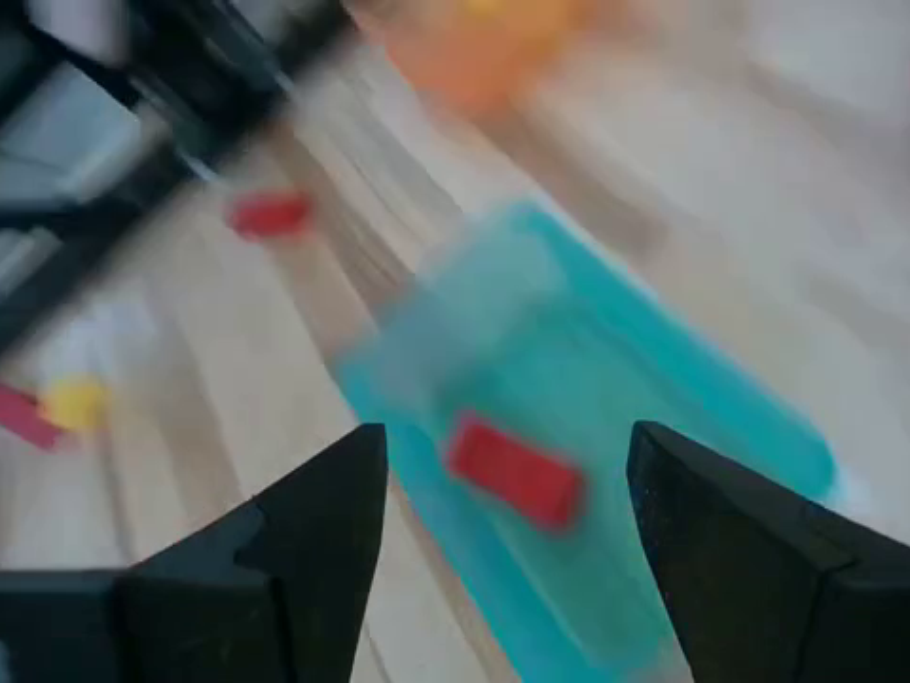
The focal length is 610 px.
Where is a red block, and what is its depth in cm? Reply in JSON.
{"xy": [527, 477], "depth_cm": 27.9}
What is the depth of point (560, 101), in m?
0.396
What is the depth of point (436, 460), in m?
0.320
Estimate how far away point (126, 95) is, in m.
0.813
